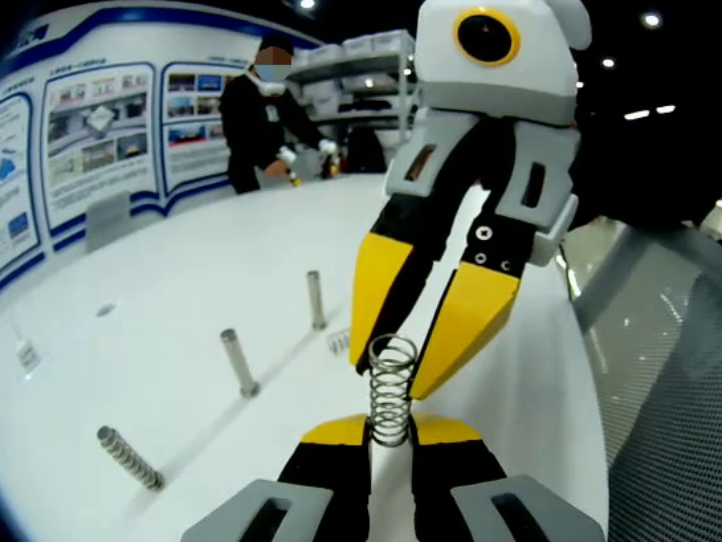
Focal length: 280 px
> I want to know how far the spot at (481,101) is from the camera. Answer in m. Round it.
0.1
> What's the distance from my viewpoint to the spot at (296,85)? Answer in m. Round it.
2.7
> Does the camera see the spot at (576,155) from a shorter distance than the spot at (167,195)?
yes
> For my depth test, please say which of the spot at (341,184) and the spot at (398,240) is the farther object.
spot at (341,184)
> Check whether the distance from the camera to the spot at (194,77) exceeds 0.8 metres.
yes
